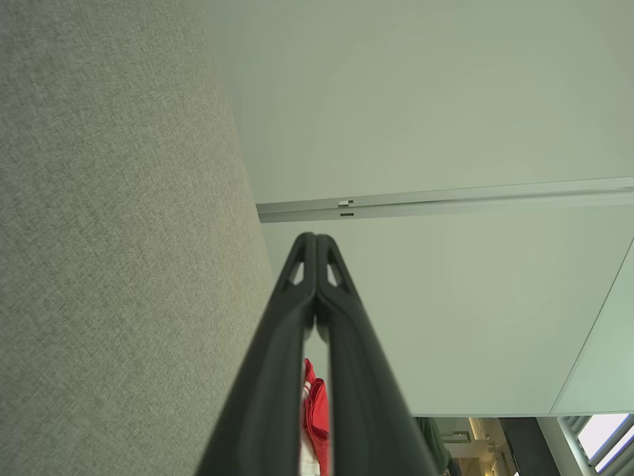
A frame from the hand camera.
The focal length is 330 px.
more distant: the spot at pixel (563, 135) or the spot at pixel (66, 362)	spot at pixel (563, 135)
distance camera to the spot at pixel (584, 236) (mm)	733
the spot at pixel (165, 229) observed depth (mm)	214
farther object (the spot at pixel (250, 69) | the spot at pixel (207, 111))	spot at pixel (250, 69)
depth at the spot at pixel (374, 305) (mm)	944
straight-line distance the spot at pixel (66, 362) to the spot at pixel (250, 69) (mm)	610
